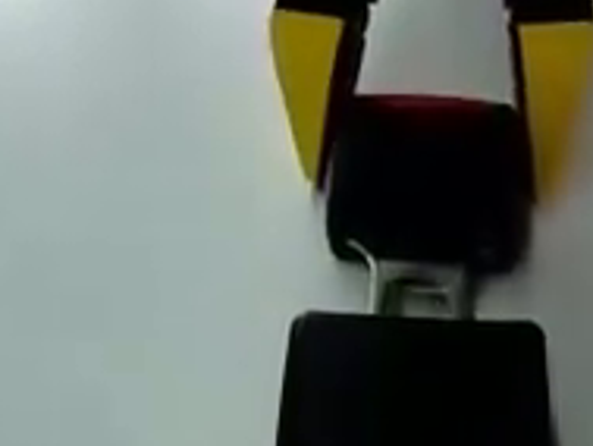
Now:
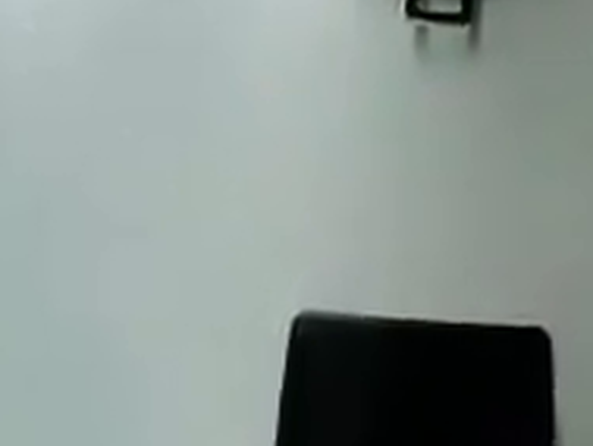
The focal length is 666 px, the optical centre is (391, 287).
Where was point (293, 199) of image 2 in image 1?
[300, 224]
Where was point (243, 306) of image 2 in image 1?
[252, 321]
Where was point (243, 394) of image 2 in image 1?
[252, 402]
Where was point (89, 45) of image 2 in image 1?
[103, 87]
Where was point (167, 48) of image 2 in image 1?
[179, 90]
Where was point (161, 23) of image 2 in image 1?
[172, 67]
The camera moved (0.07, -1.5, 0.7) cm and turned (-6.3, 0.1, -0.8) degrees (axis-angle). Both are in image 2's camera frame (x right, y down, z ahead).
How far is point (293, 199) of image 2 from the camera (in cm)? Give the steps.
In image 1: (300, 224)
Lens distortion: small
With the camera's turn undone = (300, 224) rotated by (6.3, -0.1, 0.8) degrees = (299, 148)
Disparity in y = 148 - 199 = -51 px
Pixels from centre = 148 - 287 = -139 px
Depth = (focal length * move down - pixels from centre * move ahead) / disparity = (666 * (-1.5) - (-139) * 0.7) / (-51) = (-999 - (-97.3)) / (-51) = -901.7 / (-51) = 17.7 cm
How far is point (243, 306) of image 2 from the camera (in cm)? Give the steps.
In image 1: (252, 321)
Lens distortion: small
With the camera's turn undone = (252, 321) rotated by (6.3, -0.1, 0.8) degrees = (251, 246)
Disparity in y = 246 - 306 = -60 px
Pixels from centre = 246 - 287 = -41 px
Depth = (focal length * move down - pixels from centre * move ahead) / disparity = (666 * (-1.5) - (-41) * 0.7) / (-60) = (-999 - (-28.7)) / (-60) = -970.3 / (-60) = 16.2 cm
